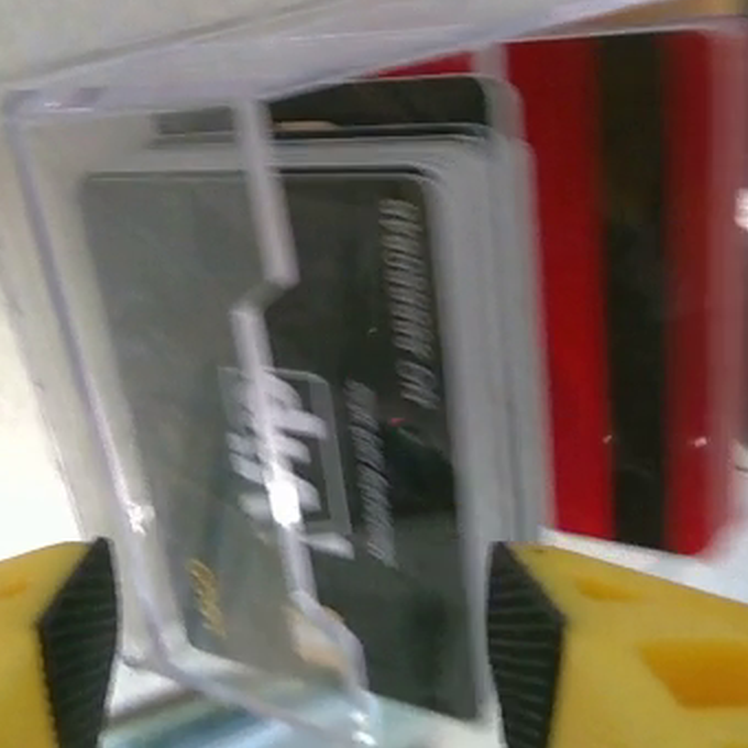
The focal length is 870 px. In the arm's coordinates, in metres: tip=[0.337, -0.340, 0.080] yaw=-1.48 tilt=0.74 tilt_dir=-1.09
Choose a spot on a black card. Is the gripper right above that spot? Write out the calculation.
Black card: pixel (355, 331)
Spot straight below the gripper: (58, 428)
Gap right in the picture ~ 0.019 m
Gap up in the picture ~ 0.022 m
Picture right, in the arm's axes = (cos(yaw), sin(yaw)) = (cos(-1.48), sin(-1.48)) = (0.091, -0.996)
Picture up, in the arm's axes = (-sin(yaw), cos(yaw)) = (0.996, 0.091)
Move = gap right * picture right + gap up * picture up = 0.019 * (0.091, -0.996) + 0.022 * (0.996, 0.091) = (0.024, -0.017) m
New position = tip + move = (0.337, -0.340) + (0.024, -0.017) = (0.361, -0.357) m
Length of the move = sqrt(0.024**2 + (-0.017)**2) = 0.029 m
Lined up (within 0.02 m)? 0.029 >= 0.02, so no
